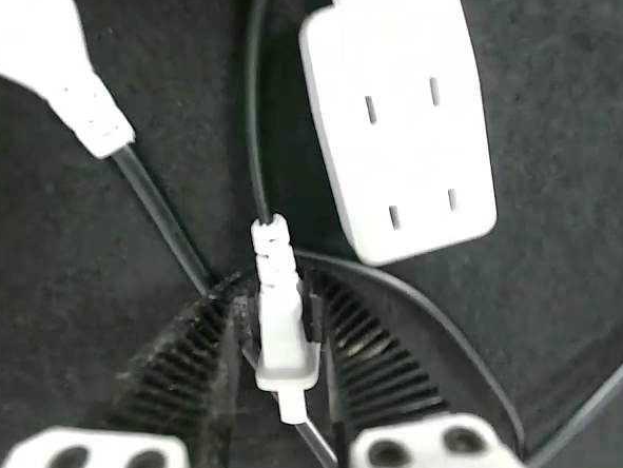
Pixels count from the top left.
Input: How far back from the lens is the spot at pixel (174, 378)?
Output: 0.092 metres.
Input: What depth does the camera see the spot at pixel (351, 2) at?
Output: Maybe 0.085 metres.
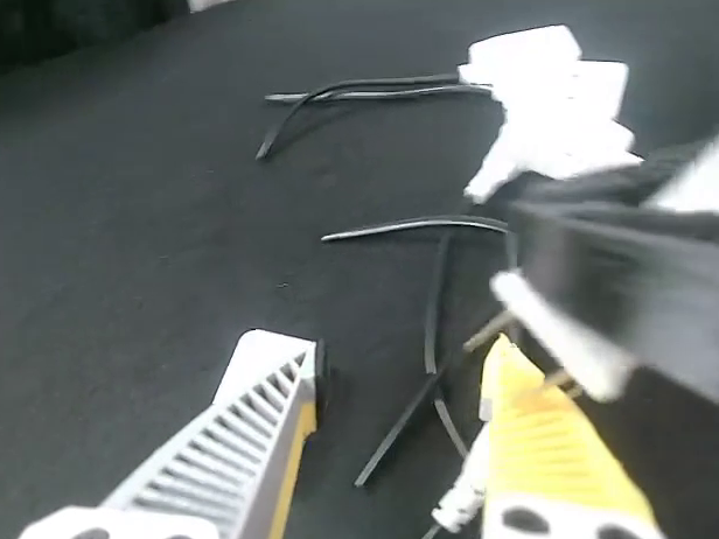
Input: How far back from the lens is the spot at pixel (456, 335)?
Output: 0.222 metres.
Input: What depth does the camera see the spot at pixel (55, 267) at?
Output: Maybe 0.263 metres.
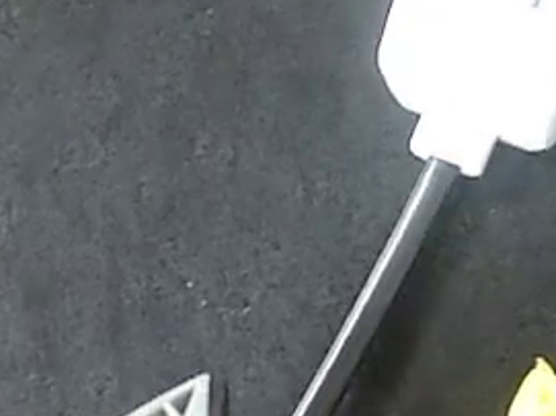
Input: How far back from the lens is the spot at pixel (298, 363)?
Output: 0.154 metres.
Input: What depth does the camera see the spot at pixel (542, 128) at?
Output: Maybe 0.137 metres.
